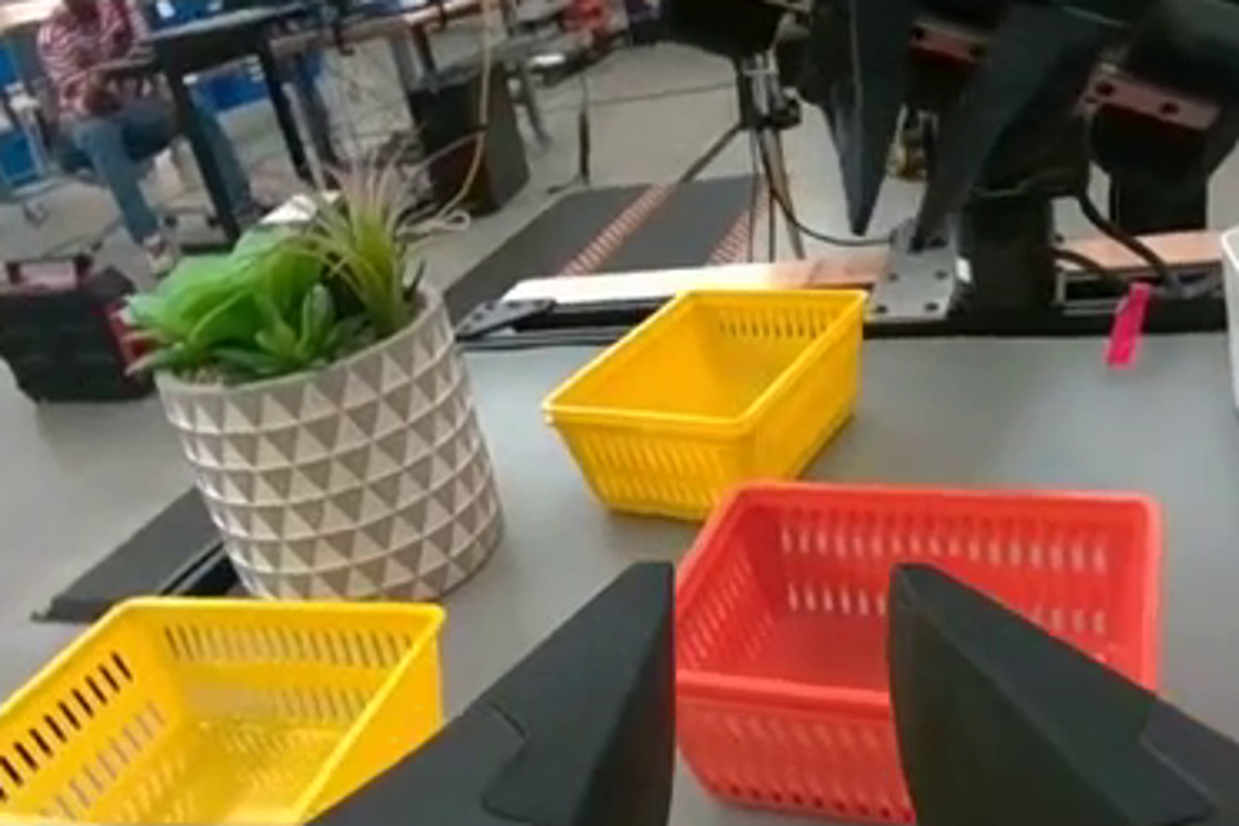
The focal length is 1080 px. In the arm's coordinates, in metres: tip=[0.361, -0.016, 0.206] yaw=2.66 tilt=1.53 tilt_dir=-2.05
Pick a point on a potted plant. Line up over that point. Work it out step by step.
Potted plant: at (318, 411)
Spot straight below the gripper: below the picture
Gap right in the picture: about -0.175 m
Gap up in the picture: about 0.318 m
Picture right, in the arm's axes = (cos(yaw), sin(yaw)) = (cos(2.66), sin(2.66)) = (-0.886, 0.463)
Picture up, in the arm's axes = (-sin(yaw), cos(yaw)) = (-0.463, -0.886)
Move = gap right * picture right + gap up * picture up = -0.175 * (-0.886, 0.463) + 0.318 * (-0.463, -0.886) = (0.008, -0.363) m
New position = tip + move = (0.361, -0.016) + (0.008, -0.363) = (0.369, -0.379) m
Distance to move = sqrt(0.008^2 + (-0.363)^2) = 0.363 m
Lined up to begin with (within 0.02 m)? 0.363 >= 0.02, so no
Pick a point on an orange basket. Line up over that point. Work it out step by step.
Orange basket: at (817, 751)
Spot straight below the gripper: below the picture
Gap right in the picture: about 0.008 m
Gap up in the picture: about 0.163 m
Picture right, in the arm's axes = (cos(yaw), sin(yaw)) = (cos(2.66), sin(2.66)) = (-0.886, 0.463)
Picture up, in the arm's axes = (-sin(yaw), cos(yaw)) = (-0.463, -0.886)
Move = gap right * picture right + gap up * picture up = 0.008 * (-0.886, 0.463) + 0.163 * (-0.463, -0.886) = (-0.083, -0.141) m
New position = tip + move = (0.361, -0.016) + (-0.083, -0.141) = (0.278, -0.157) m
Distance to move = sqrt((-0.083)^2 + (-0.141)^2) = 0.164 m
Lined up to begin with (within 0.02 m)? 0.164 >= 0.02, so no
